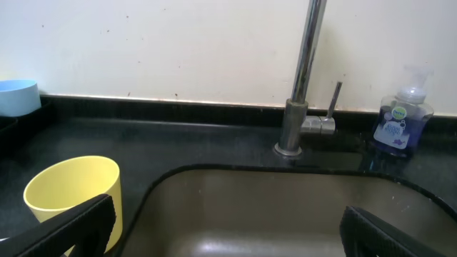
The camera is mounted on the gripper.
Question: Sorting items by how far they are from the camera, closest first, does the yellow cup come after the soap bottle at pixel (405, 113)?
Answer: no

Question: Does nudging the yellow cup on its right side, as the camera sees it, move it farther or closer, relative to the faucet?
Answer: farther

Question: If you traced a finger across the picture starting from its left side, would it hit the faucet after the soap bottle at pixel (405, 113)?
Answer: no

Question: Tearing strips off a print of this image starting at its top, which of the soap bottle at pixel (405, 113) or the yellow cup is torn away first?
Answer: the soap bottle

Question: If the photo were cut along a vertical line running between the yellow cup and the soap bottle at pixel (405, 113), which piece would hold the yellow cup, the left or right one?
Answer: left

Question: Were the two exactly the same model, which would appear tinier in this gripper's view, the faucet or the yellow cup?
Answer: the faucet

